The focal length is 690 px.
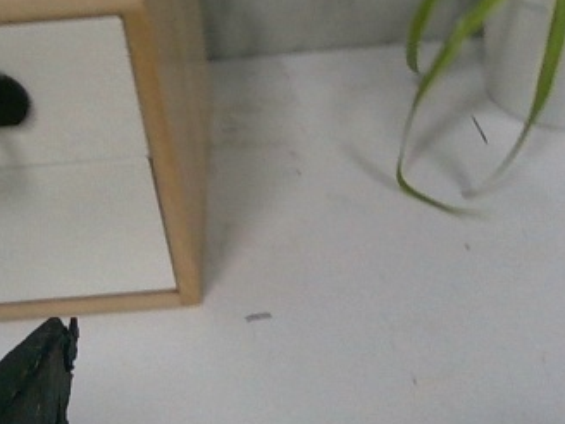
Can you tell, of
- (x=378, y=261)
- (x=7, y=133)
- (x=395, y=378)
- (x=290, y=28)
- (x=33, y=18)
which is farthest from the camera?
(x=290, y=28)

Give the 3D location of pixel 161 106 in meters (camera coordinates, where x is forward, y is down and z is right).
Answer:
(0.339, -0.053, -0.061)

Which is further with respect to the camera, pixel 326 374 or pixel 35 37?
pixel 326 374

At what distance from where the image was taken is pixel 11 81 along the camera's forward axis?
1.059 feet

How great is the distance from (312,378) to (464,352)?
90 mm

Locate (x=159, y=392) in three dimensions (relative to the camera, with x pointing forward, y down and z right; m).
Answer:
(0.392, 0.101, -0.070)

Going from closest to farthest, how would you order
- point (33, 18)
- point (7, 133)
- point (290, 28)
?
1. point (33, 18)
2. point (7, 133)
3. point (290, 28)

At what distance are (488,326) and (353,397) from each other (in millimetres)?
98

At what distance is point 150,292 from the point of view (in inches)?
16.83

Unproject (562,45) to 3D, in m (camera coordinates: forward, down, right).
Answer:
(0.467, -0.115, 0.193)

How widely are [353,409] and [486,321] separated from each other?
0.105 metres

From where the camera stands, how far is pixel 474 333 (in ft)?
1.366

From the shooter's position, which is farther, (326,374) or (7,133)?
(326,374)

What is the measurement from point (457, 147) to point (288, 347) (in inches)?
9.72

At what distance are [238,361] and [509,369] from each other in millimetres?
154

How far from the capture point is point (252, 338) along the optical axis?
41.9 centimetres

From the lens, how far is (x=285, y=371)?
401 millimetres

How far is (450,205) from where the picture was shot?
20.12 inches

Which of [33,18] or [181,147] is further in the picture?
[181,147]

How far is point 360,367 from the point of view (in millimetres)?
400

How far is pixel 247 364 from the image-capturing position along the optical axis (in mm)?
405

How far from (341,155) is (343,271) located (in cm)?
13.5

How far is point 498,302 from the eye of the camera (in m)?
0.436
